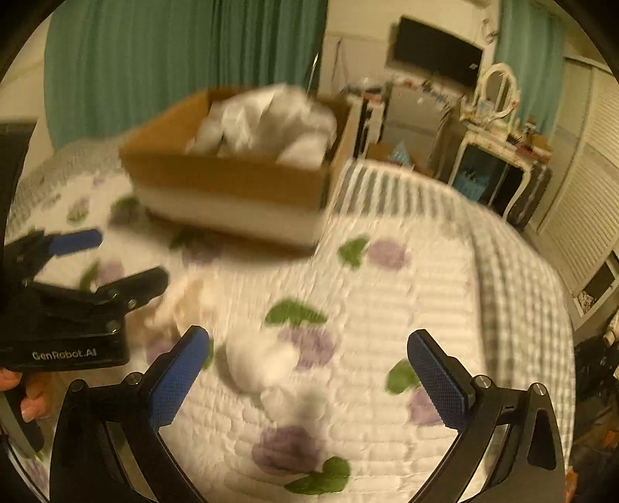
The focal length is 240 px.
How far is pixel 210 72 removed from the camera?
1.424m

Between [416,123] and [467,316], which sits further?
[416,123]

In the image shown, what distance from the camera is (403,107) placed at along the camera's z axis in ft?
4.191

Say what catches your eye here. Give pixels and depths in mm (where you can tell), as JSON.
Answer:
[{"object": "box", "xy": [232, 182], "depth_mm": 174}, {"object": "mirror", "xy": [495, 115]}, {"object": "cream cloth", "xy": [182, 297], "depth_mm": 159}]

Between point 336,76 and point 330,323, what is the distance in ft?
6.596

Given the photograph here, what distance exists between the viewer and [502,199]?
1631mm

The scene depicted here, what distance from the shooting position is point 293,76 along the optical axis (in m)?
1.568

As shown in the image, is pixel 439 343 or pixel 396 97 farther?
pixel 396 97

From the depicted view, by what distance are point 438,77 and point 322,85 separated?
97.6cm

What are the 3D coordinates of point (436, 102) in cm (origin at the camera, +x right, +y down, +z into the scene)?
(87.5, -107.7, 120.2)

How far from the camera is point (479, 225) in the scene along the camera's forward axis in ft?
0.865

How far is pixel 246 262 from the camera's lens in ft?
0.770

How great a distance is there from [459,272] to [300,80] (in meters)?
2.061

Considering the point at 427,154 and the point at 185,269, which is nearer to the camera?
the point at 185,269

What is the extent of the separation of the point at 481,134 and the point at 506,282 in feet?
5.519

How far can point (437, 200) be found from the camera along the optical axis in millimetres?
298

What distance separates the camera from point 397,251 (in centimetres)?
24.0

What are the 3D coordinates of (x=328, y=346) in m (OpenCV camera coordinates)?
(0.015, 0.070, 0.184)
